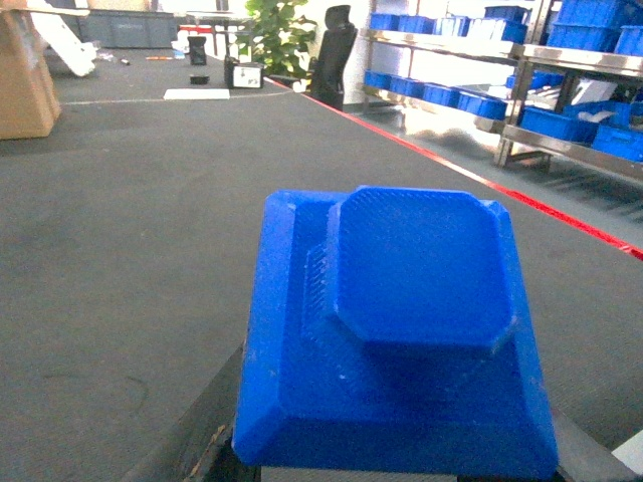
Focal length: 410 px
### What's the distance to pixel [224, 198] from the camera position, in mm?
About 687 mm from the camera.

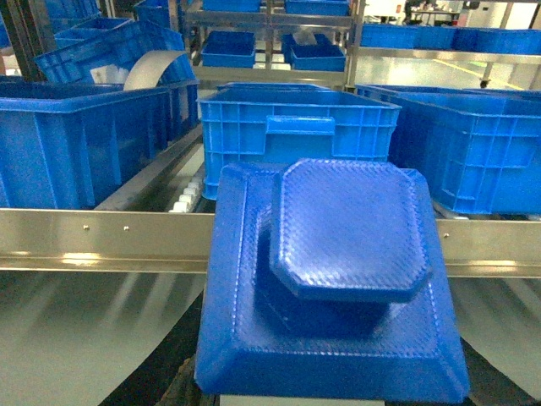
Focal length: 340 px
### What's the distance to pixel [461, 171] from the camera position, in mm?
About 547 mm from the camera.

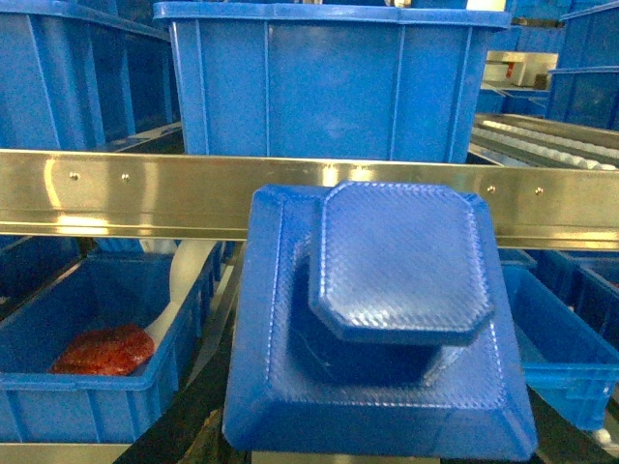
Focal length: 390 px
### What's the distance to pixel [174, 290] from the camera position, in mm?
About 1050 mm from the camera.

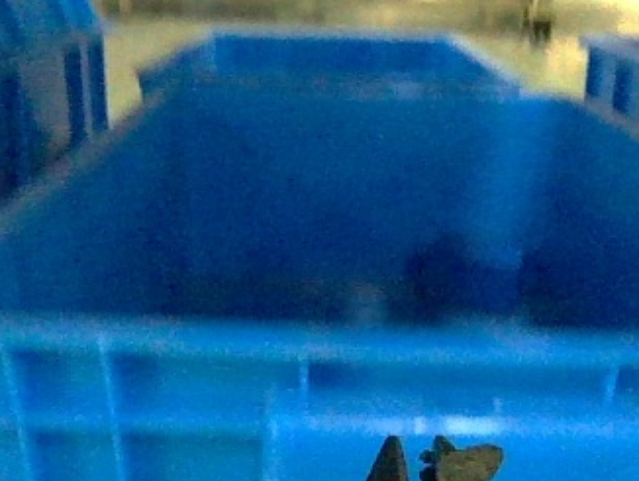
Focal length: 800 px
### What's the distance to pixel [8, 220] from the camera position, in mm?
About 293 mm from the camera.

